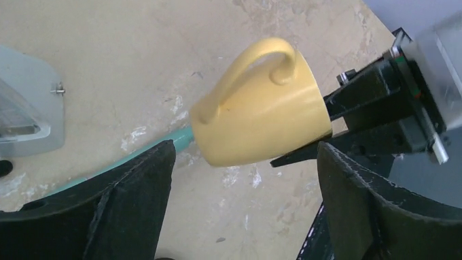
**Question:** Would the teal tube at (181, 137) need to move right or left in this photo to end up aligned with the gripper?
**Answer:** right

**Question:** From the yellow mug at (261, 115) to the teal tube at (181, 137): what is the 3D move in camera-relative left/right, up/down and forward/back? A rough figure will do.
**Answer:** 12cm left, 5cm down and 23cm forward

